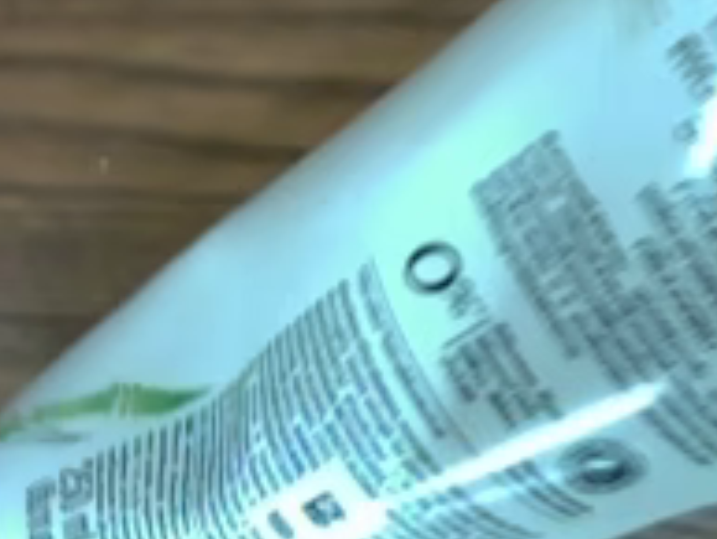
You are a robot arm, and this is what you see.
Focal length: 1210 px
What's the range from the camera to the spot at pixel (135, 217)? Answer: The depth is 184 mm.
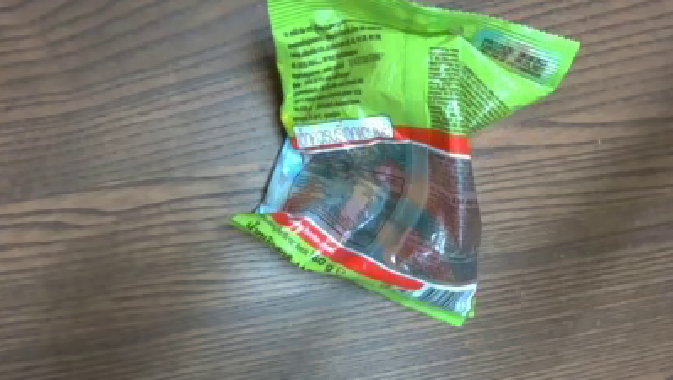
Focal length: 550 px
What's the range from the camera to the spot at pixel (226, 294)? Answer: The depth is 282 mm.
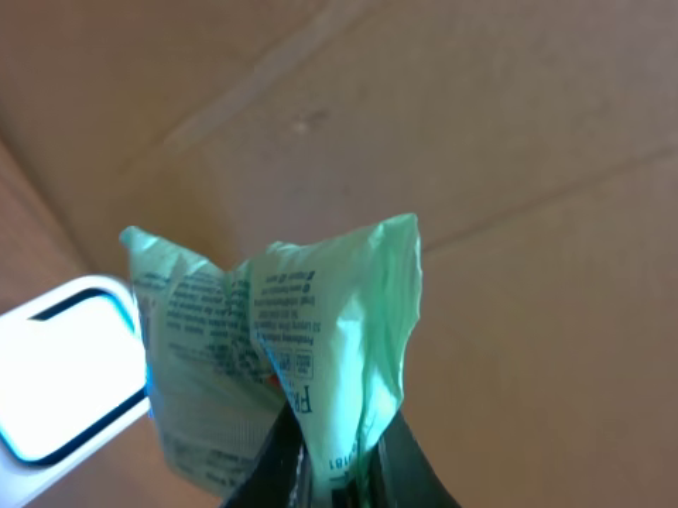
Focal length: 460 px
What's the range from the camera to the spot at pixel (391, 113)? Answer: The depth is 245 mm.
